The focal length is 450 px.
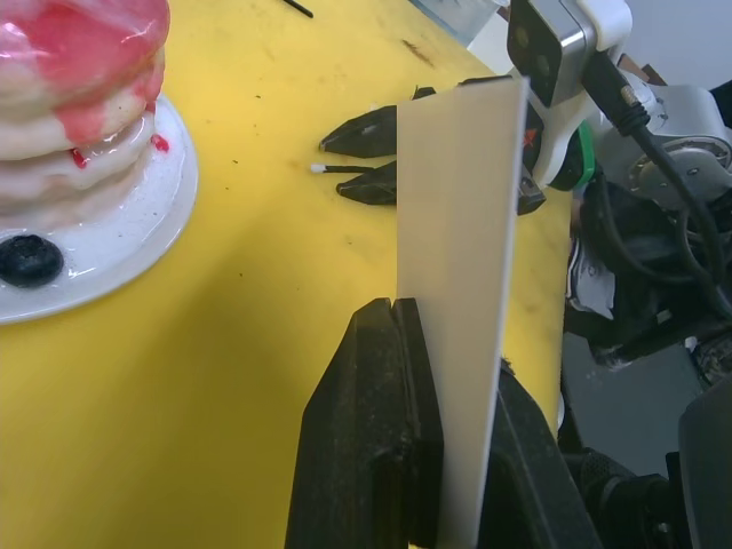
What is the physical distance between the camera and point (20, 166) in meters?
0.103

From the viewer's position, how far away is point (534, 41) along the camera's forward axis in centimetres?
18.2

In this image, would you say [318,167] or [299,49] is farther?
[299,49]

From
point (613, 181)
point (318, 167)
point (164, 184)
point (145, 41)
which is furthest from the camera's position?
point (613, 181)

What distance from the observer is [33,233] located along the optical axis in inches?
4.60

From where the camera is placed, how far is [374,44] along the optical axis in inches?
12.26

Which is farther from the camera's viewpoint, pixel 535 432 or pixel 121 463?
pixel 121 463

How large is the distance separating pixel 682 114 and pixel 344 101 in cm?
18.5

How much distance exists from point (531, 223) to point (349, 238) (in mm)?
146

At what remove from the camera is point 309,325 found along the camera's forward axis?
16.3 cm

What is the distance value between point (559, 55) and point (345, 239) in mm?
111

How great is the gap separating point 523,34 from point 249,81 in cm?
12.7

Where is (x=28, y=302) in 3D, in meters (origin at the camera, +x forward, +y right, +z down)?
(0.113, -0.085, 0.009)

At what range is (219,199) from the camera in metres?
0.173

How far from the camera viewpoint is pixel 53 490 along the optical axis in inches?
4.12

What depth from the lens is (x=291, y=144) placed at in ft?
0.692

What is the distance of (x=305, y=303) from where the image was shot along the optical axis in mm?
168

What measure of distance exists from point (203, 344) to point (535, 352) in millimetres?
162

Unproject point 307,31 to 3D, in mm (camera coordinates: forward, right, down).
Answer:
(273, -36, -145)

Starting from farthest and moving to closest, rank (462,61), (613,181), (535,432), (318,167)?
1. (462,61)
2. (613,181)
3. (318,167)
4. (535,432)

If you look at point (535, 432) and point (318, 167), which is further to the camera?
point (318, 167)

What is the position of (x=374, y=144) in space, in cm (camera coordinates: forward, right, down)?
(22.1, 0.4, -6.1)

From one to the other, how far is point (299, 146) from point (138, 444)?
0.144 meters
